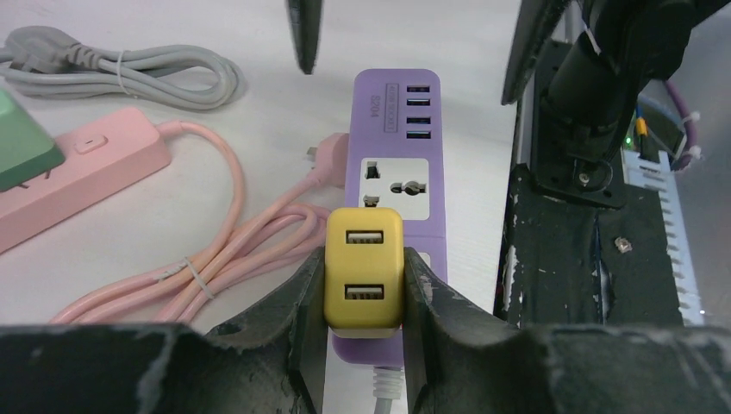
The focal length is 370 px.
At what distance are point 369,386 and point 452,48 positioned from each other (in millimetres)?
321

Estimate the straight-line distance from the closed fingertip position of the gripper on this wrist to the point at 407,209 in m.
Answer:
0.037

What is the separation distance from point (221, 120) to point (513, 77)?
23.0 cm

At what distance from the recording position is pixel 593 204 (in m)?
0.277

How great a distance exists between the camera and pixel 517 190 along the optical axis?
28.4 cm

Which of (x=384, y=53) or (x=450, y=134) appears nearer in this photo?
(x=450, y=134)

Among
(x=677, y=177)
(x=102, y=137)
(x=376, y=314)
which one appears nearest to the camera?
(x=376, y=314)

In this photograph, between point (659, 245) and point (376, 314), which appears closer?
point (376, 314)

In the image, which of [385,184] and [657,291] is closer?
[385,184]

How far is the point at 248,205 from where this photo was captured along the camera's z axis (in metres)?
0.258

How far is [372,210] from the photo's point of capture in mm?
125

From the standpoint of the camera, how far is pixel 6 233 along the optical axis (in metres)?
0.218

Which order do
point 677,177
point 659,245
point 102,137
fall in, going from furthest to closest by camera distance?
point 677,177, point 659,245, point 102,137

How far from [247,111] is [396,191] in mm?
182

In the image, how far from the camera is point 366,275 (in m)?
0.116

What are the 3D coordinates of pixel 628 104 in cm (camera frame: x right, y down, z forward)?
(19.6, -7.9, 28.2)

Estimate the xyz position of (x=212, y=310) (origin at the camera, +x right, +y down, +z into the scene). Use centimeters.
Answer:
(-9.4, 6.0, 21.9)

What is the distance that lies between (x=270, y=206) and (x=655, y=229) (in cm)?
27.5

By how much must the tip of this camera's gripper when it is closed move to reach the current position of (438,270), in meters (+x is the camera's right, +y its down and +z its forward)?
(0.031, 0.008, 0.013)

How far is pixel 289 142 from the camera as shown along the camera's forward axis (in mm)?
292

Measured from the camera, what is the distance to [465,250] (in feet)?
0.834

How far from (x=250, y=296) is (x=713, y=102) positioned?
45.8cm

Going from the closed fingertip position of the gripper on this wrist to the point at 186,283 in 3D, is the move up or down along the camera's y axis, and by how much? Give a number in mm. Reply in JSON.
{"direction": "down", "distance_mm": 24}

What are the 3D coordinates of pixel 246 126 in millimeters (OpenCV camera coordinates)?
(-99, -65, 297)

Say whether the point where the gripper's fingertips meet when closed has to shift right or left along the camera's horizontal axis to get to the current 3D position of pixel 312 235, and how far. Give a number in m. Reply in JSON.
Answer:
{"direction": "left", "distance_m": 0.035}

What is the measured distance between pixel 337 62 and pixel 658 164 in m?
0.294

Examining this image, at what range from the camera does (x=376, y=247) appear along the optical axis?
120mm
